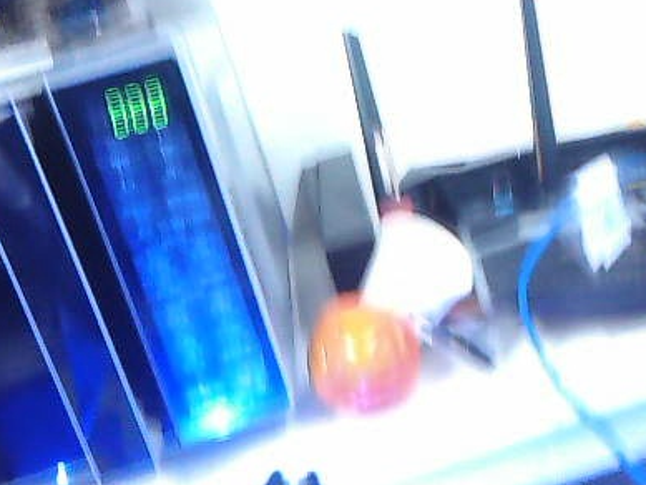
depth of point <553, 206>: 634 millimetres
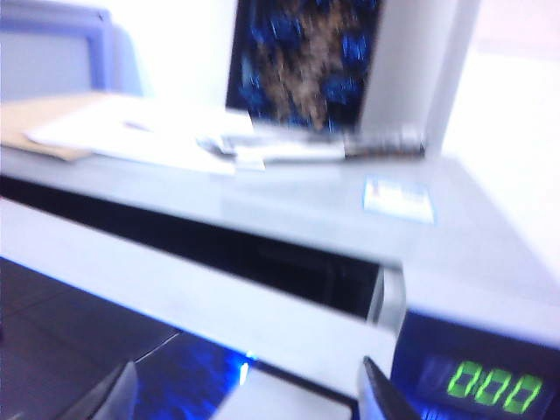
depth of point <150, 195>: 210 millimetres
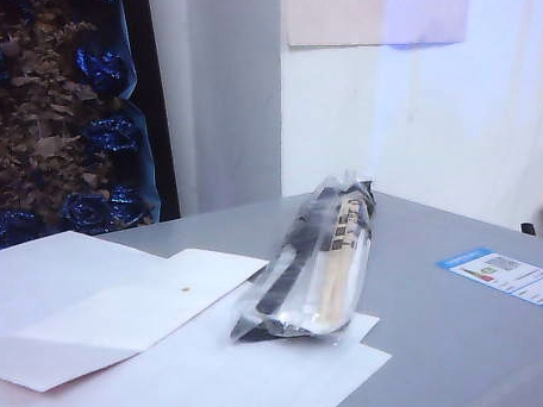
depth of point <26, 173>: 469 millimetres
